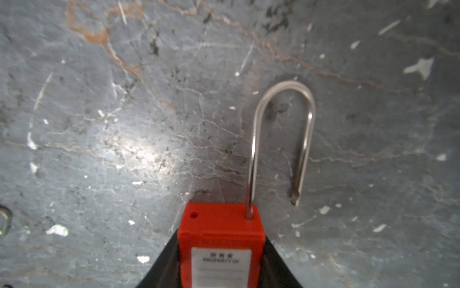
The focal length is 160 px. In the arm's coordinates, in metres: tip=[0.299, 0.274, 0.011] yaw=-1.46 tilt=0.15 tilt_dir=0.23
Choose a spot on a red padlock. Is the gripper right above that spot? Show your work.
Red padlock: at (221, 233)
Going straight down, the gripper lands at: (218, 236)
Gap right in the image ≈ 0.001 m
Gap up in the image ≈ 0.019 m
Image right, in the arm's axes = (cos(yaw), sin(yaw)) = (cos(-1.46), sin(-1.46)) = (0.111, -0.994)
Image up, in the arm's axes = (-sin(yaw), cos(yaw)) = (0.994, 0.111)
Move = gap right · image right + gap up · image up = 0.001 · (0.111, -0.994) + 0.019 · (0.994, 0.111) = (0.019, 0.001) m
Goal = tip + move = (0.299, 0.274) + (0.019, 0.001) = (0.318, 0.275) m
Distance to move = √(0.019² + 0.001²) = 0.019 m
Lined up (within 0.02 m)? 0.019 < 0.02, so yes
